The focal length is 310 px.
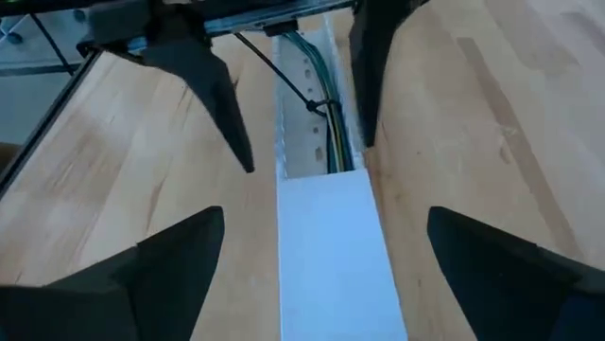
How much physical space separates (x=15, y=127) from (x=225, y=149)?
70.71 inches

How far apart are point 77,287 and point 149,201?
198 millimetres

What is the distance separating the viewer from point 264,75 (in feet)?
1.009

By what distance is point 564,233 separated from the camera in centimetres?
18.3

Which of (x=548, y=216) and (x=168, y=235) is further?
(x=548, y=216)

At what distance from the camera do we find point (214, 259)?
0.096m

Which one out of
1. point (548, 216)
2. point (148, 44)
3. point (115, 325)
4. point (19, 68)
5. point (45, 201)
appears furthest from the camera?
point (19, 68)

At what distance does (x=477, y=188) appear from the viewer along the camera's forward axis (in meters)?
0.207

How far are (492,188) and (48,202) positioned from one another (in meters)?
0.335

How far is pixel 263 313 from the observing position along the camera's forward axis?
0.586 ft

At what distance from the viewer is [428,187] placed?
0.213 metres

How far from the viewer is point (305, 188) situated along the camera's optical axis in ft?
0.535

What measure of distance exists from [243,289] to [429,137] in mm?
173

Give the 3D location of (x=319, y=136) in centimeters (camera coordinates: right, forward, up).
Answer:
(1.4, 24.8, 2.8)

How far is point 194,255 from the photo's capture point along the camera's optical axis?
8.4 cm

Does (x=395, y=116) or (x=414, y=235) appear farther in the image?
(x=395, y=116)

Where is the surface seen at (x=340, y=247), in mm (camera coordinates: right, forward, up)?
(18, 143, -35)
